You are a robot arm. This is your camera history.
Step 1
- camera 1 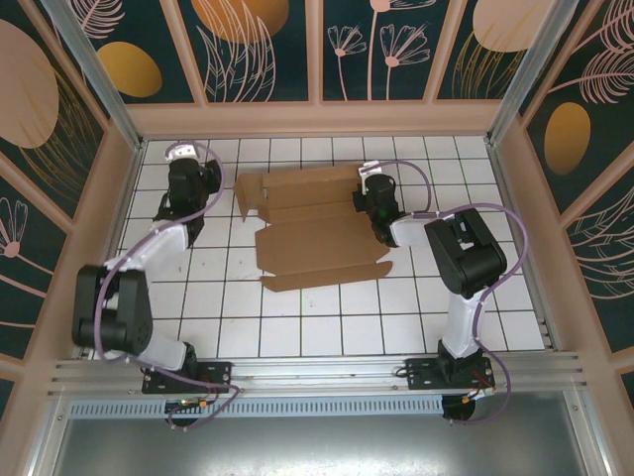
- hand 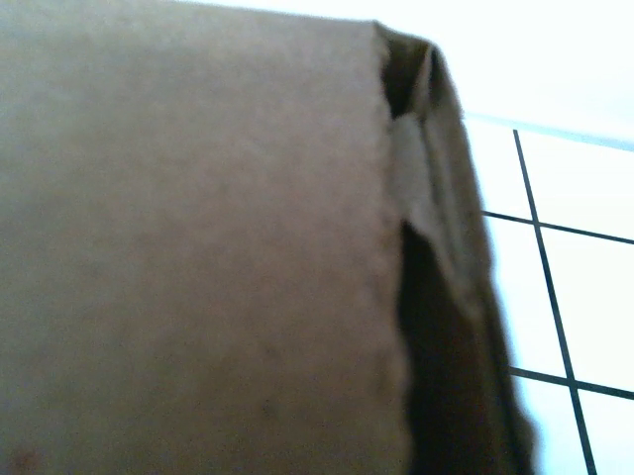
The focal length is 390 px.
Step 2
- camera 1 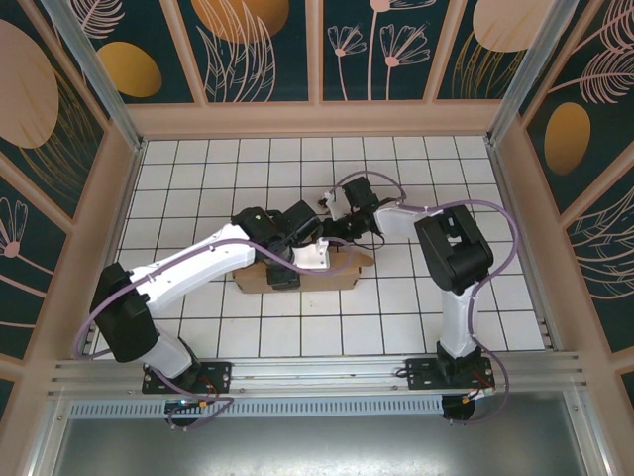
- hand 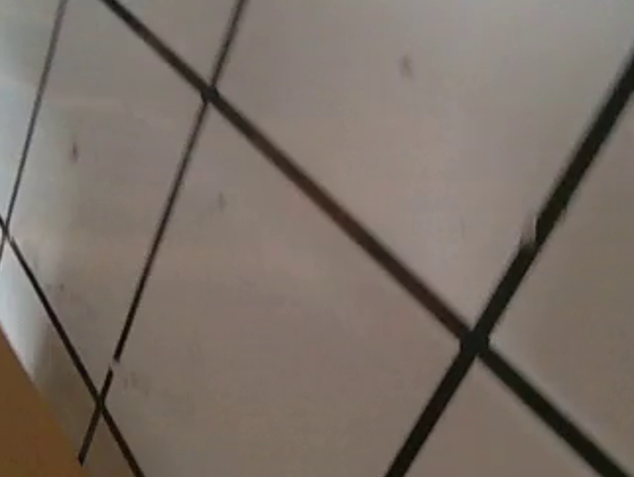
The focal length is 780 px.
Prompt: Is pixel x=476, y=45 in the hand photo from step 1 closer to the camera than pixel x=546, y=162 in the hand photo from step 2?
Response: No.

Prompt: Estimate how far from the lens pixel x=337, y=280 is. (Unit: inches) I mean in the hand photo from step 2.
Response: 6.1 in.

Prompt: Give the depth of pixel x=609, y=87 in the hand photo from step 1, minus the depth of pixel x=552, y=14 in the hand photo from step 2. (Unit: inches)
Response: 7.0 in.

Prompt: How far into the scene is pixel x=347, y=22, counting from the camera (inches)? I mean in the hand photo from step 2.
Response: 6.2 in.

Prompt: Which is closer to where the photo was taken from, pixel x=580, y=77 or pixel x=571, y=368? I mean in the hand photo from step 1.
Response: Pixel x=571, y=368.

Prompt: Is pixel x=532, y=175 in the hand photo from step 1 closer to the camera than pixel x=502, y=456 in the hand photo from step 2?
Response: No.

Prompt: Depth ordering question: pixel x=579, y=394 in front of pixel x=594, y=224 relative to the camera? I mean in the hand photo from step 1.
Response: Yes.

